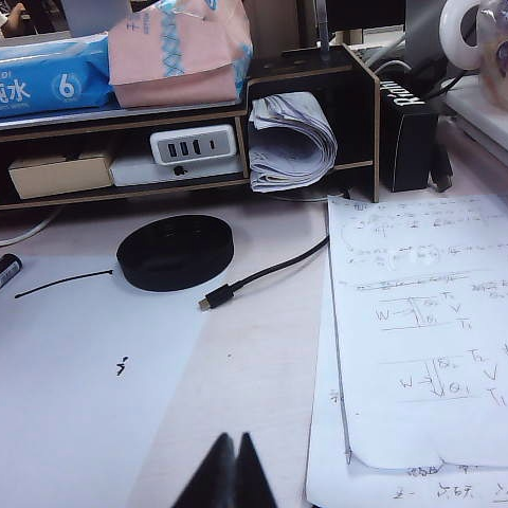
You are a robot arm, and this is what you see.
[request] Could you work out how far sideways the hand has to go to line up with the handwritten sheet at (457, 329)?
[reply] 119 millimetres right.
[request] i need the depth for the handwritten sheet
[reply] 314 millimetres.
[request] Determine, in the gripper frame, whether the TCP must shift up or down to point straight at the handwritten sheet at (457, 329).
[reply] Down.
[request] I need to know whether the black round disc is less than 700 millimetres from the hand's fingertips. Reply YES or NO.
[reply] YES.
